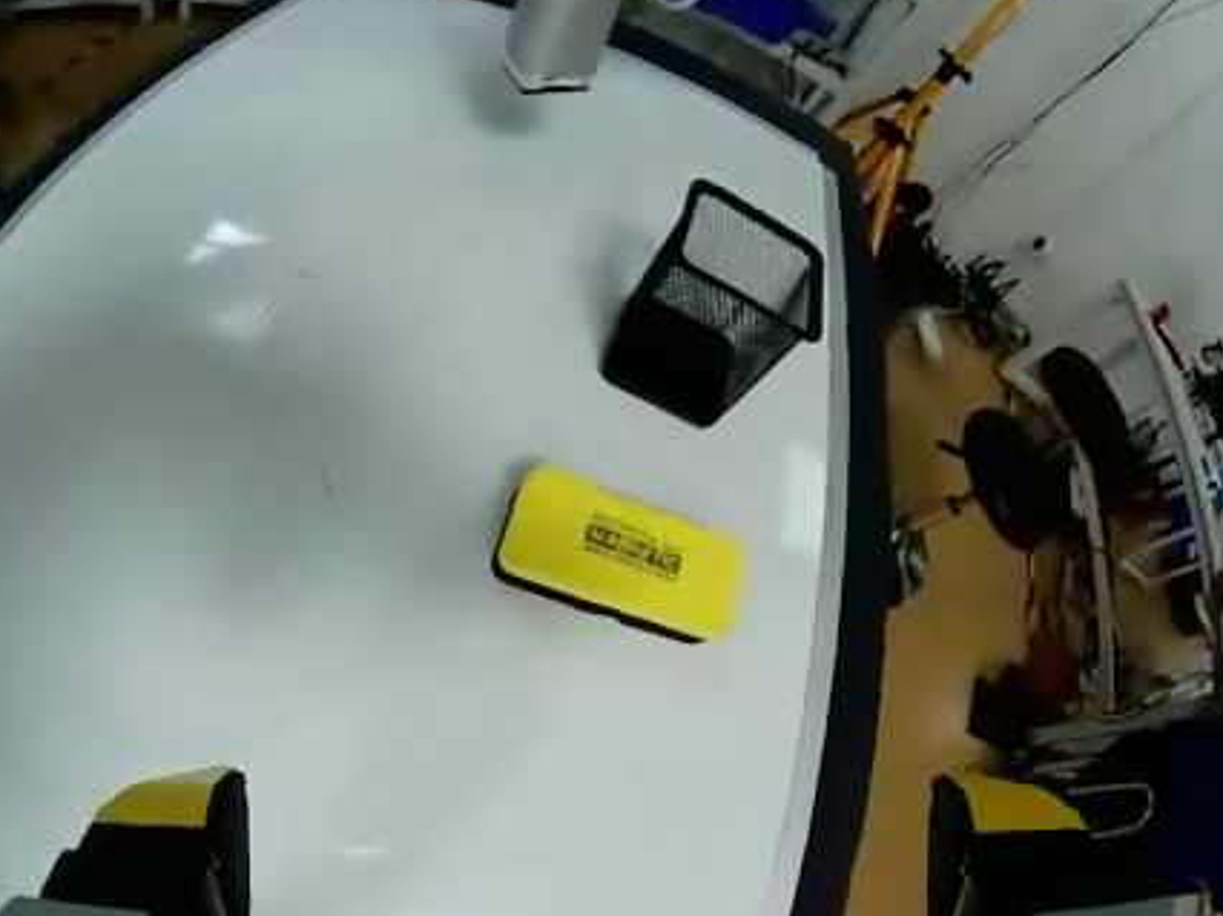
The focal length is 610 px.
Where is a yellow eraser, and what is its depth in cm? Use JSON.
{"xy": [584, 544], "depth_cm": 26.1}
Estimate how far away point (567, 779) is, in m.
0.246
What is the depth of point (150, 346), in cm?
24.1
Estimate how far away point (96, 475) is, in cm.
21.3
